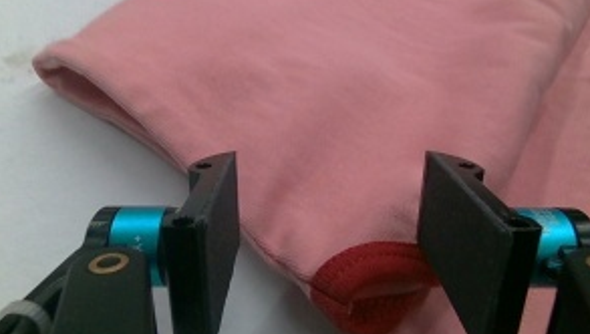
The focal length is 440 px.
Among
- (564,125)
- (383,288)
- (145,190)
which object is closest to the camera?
(383,288)

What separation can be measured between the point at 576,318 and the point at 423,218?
42 mm

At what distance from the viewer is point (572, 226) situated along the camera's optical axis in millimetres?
77

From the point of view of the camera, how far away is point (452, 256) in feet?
0.290

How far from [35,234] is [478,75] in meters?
0.164

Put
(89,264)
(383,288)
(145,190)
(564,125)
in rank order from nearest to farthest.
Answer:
(89,264) < (383,288) < (145,190) < (564,125)

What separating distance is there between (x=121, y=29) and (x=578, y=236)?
0.163 m

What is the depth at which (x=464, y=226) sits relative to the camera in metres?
0.084

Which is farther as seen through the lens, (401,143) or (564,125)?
(564,125)

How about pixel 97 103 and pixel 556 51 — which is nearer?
pixel 97 103

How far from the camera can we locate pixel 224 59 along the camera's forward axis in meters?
0.166

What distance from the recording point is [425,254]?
10.0 cm

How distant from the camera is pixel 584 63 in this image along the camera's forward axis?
20.6 centimetres

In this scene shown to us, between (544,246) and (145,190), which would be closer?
(544,246)

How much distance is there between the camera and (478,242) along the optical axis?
7.9 centimetres

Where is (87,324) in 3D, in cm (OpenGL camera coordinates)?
(-2.6, -2.0, -5.4)

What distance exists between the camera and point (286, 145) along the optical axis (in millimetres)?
137

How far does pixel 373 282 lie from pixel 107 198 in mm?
81

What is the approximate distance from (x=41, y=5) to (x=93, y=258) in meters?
0.173

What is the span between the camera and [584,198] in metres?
0.151

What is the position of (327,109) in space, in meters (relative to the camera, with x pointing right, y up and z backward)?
(0.011, 0.020, -0.155)

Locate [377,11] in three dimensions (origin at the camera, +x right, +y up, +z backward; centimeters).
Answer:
(3.8, 7.3, -20.6)

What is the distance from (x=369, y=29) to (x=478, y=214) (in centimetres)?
13.5
